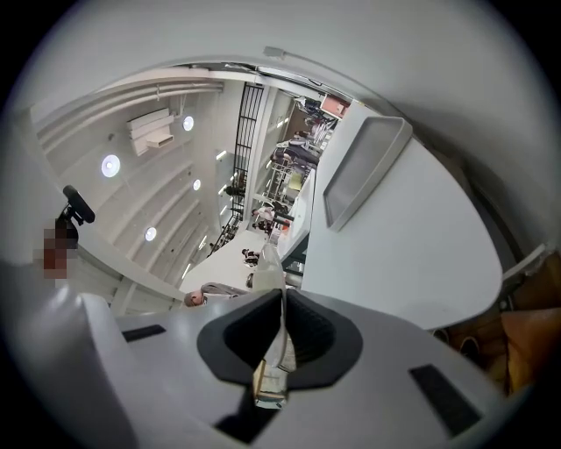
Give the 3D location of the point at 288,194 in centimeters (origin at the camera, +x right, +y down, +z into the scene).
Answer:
(13.8, -90.9, 366.3)

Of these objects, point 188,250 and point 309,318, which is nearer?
point 309,318

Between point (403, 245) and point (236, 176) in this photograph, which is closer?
point (403, 245)

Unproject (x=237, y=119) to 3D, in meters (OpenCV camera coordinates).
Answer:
(-1.827, -4.259, 4.298)

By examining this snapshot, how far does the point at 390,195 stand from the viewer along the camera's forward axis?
255mm

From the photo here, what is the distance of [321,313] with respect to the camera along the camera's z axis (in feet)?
0.22

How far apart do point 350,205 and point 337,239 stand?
0.410ft

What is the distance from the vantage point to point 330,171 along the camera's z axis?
0.74m

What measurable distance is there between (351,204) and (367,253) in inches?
6.15

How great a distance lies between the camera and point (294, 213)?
125.6 cm

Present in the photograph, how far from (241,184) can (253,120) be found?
9.940ft

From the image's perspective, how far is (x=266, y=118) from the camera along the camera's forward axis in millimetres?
4180

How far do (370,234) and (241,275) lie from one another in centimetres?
511.6

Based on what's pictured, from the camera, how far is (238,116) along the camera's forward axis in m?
4.19

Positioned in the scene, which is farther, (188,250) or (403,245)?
(188,250)

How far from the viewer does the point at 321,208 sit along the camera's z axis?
0.69m

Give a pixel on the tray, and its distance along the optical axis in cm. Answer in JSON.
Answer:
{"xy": [359, 167], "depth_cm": 39.3}

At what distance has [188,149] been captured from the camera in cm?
417.5
